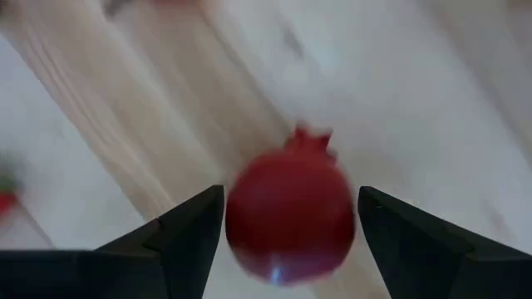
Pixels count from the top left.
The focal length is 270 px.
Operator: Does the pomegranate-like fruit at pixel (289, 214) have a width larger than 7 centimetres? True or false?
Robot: False.
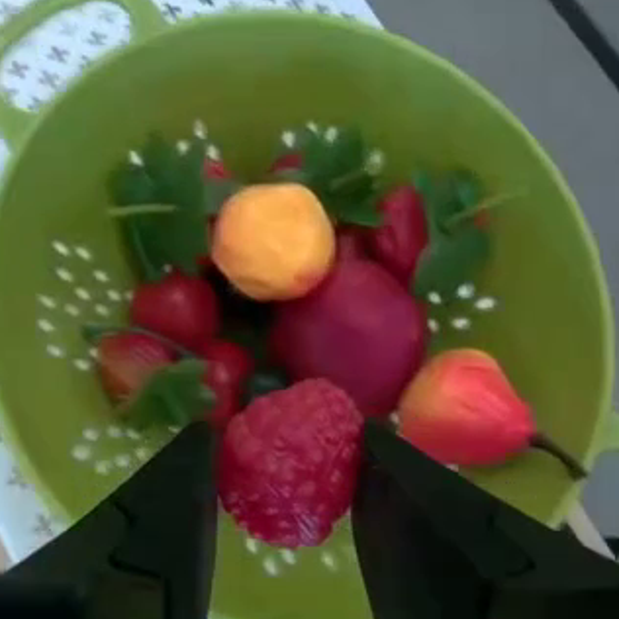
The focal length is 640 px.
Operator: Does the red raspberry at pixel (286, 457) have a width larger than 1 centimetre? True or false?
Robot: True.
